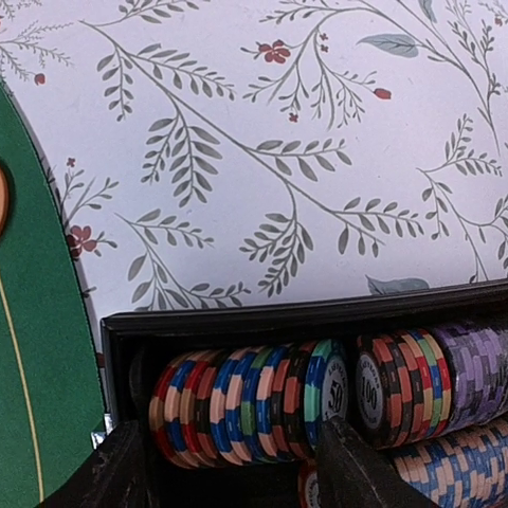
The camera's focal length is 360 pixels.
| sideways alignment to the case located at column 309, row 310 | Right by 0.02 m. |
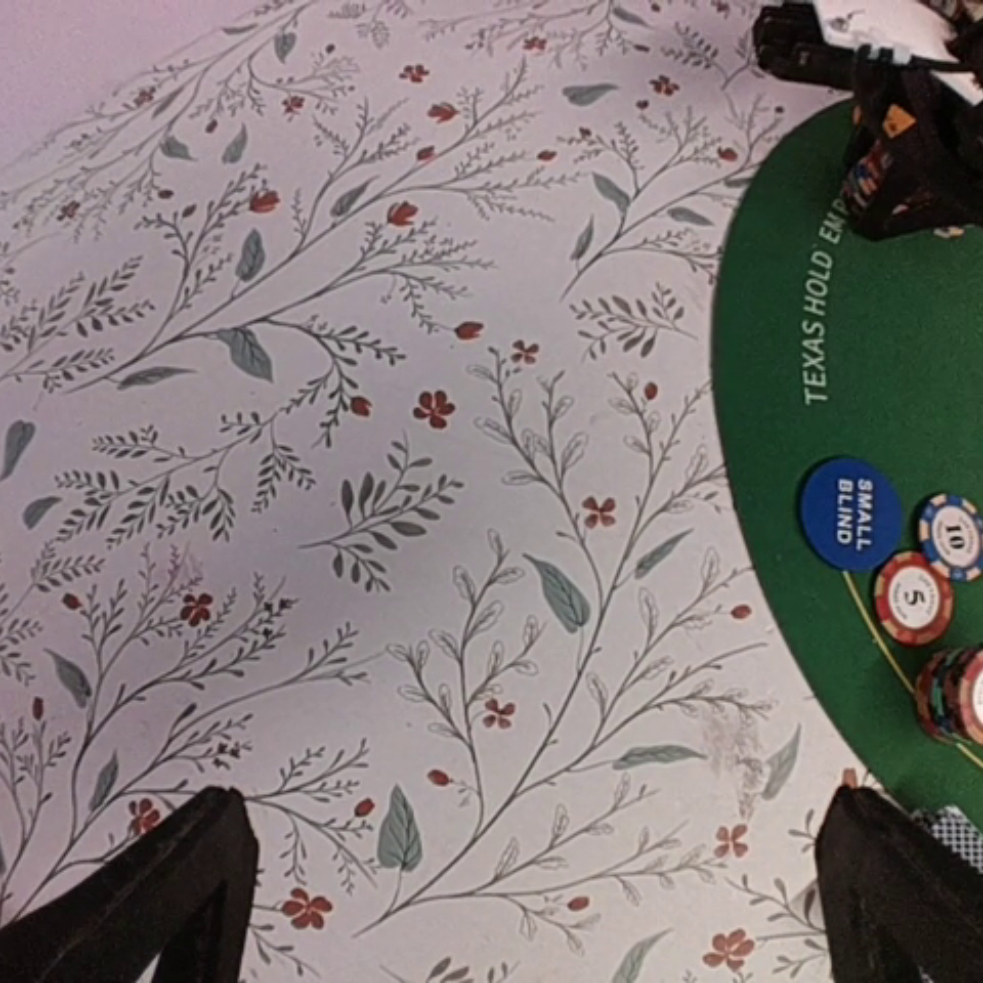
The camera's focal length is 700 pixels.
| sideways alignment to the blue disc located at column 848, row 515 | Right by 0.13 m. |
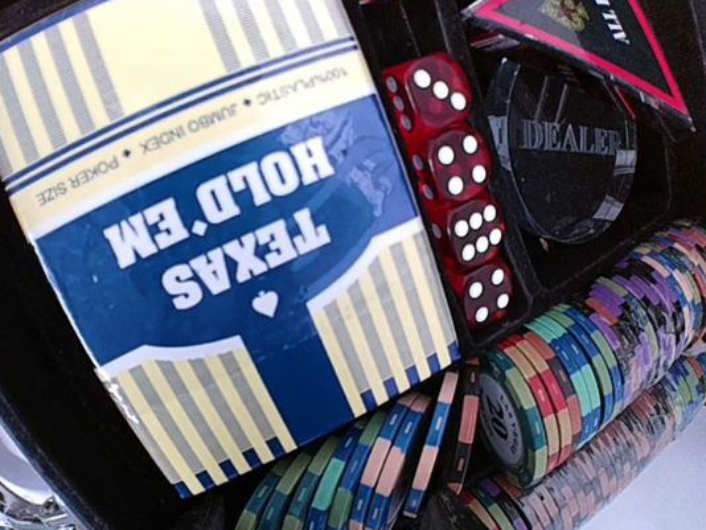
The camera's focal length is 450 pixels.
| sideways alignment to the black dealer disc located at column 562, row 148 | Right by 0.06 m. |
